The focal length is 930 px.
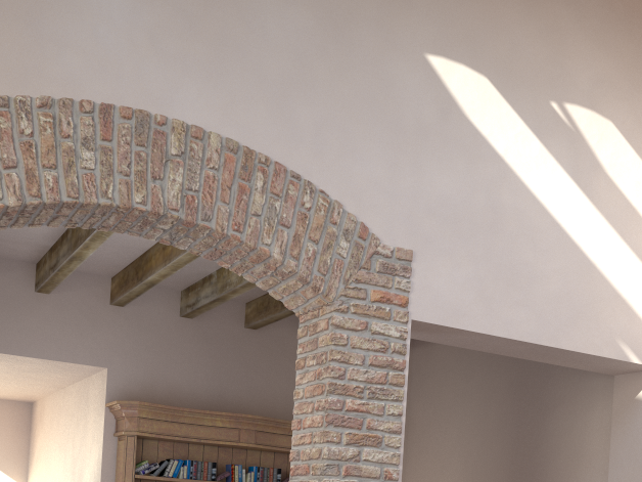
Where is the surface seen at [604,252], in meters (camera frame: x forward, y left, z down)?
(5.48, -1.62, 0.06)

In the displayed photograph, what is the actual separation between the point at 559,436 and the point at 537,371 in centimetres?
55

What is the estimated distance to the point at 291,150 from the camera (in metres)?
4.66

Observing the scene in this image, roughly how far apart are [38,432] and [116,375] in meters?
2.53

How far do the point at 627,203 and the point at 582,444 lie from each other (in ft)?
5.17

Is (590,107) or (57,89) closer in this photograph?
(57,89)

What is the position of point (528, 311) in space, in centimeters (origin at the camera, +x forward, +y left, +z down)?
(513, -112, 37)

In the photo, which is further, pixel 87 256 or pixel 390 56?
pixel 87 256

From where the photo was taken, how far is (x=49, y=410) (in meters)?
8.61

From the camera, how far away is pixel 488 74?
210 inches

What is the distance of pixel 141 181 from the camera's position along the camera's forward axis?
426 centimetres

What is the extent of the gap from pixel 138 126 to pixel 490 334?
2.03 meters

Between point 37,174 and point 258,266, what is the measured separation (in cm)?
109

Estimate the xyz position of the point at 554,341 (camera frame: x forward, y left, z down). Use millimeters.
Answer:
(5174, -1290, 530)

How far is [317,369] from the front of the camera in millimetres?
4593

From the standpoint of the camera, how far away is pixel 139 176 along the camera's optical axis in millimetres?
4255

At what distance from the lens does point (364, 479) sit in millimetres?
4421

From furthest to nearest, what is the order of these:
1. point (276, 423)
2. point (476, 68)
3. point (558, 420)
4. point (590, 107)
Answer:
point (276, 423) → point (558, 420) → point (590, 107) → point (476, 68)

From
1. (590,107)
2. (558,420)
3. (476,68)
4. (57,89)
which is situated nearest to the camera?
(57,89)

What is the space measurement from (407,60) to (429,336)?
136 centimetres

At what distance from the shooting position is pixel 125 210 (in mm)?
4225

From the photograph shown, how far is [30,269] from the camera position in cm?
685

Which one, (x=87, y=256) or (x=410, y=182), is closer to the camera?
(x=410, y=182)
